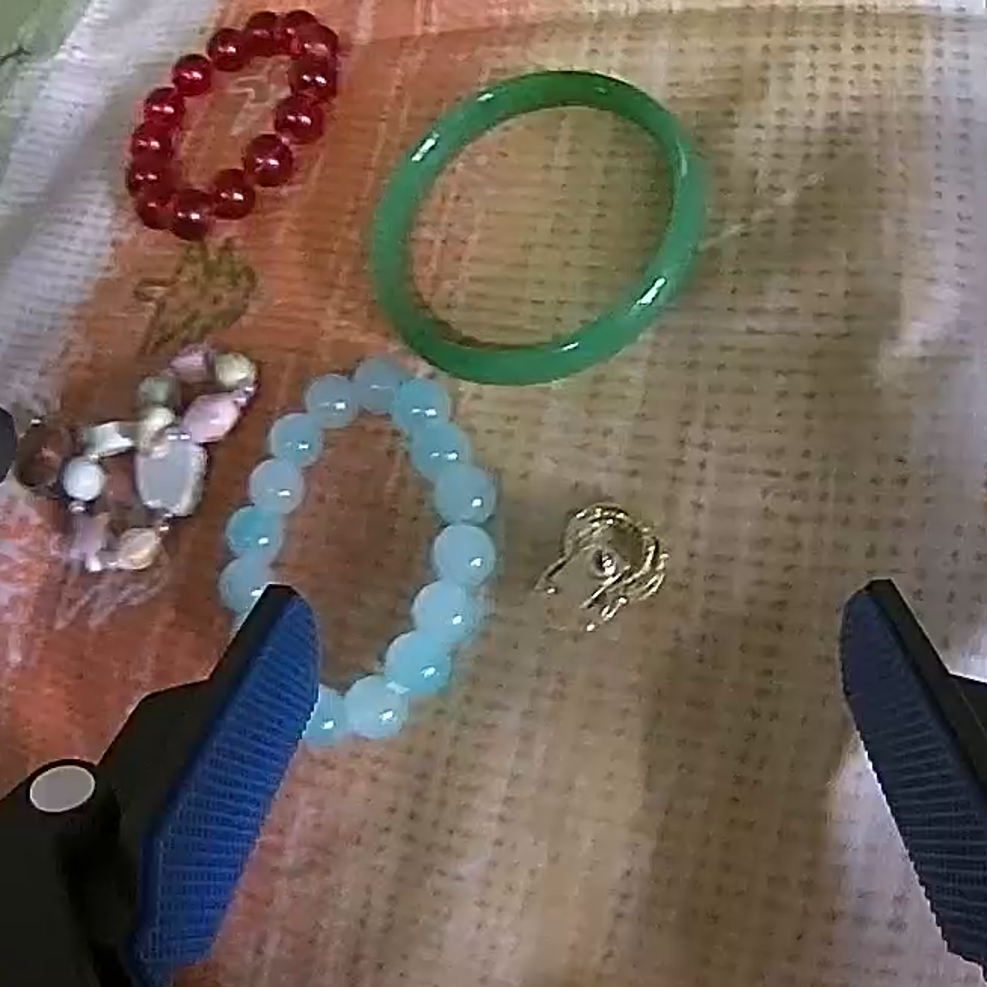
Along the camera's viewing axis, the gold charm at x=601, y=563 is 162 mm out.
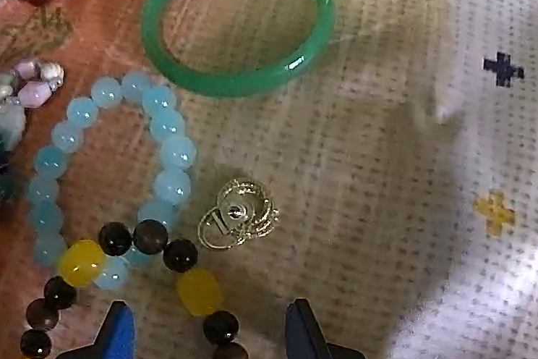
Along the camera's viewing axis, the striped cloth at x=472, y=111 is 129 mm out.
